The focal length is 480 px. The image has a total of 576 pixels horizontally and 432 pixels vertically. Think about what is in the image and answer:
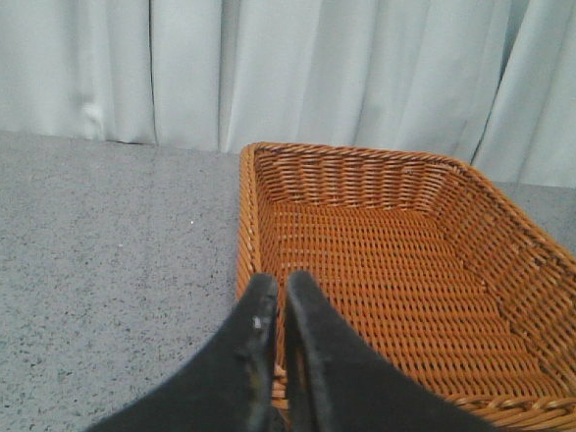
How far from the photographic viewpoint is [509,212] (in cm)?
41.8

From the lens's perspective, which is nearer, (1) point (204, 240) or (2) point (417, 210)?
(1) point (204, 240)

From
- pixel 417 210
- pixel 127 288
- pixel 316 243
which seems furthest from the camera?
pixel 417 210

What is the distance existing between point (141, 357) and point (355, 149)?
0.979 feet

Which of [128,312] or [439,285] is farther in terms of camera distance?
[439,285]

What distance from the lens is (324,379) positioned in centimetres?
6.8

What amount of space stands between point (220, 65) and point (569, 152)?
0.491 metres

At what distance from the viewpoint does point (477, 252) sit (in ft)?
1.413

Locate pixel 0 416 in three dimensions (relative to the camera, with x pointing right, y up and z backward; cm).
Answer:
(-15.1, -10.5, -25.9)

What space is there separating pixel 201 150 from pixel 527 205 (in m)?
0.420

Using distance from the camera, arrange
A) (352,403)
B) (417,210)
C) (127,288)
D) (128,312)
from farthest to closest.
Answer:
(417,210)
(127,288)
(128,312)
(352,403)

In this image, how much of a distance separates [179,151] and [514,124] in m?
0.438

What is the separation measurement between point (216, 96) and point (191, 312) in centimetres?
32.4

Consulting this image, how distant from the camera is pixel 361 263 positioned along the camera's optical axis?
16.42 inches

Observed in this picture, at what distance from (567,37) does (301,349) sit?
685 mm

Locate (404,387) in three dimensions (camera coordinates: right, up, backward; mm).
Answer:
(16, -23, -67)

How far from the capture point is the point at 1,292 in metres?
0.344

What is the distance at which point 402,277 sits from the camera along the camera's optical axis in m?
0.407

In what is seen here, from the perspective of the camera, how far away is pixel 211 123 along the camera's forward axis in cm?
61.0

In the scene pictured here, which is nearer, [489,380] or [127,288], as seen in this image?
[489,380]

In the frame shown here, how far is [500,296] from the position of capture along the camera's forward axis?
0.387 meters

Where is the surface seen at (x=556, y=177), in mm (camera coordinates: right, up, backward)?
(380, 55, -695)

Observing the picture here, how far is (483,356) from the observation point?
33.5cm
